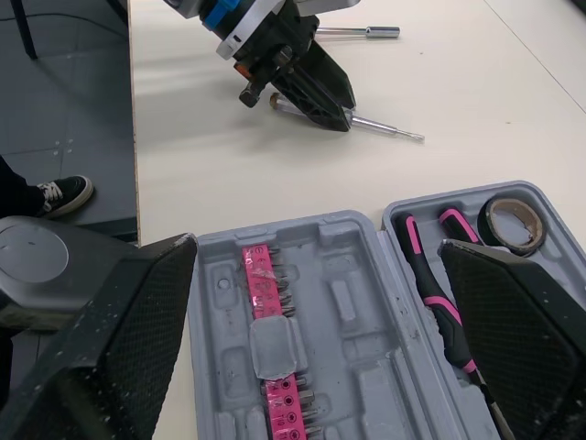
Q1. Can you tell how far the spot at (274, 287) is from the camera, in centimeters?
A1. 21.1 cm

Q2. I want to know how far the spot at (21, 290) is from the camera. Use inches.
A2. 10.7 in

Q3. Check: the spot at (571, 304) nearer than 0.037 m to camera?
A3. No

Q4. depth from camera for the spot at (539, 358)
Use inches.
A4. 2.5 in

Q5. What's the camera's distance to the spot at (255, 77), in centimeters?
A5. 26.2 cm

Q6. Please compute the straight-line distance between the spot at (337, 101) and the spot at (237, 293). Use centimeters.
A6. 16.8 cm

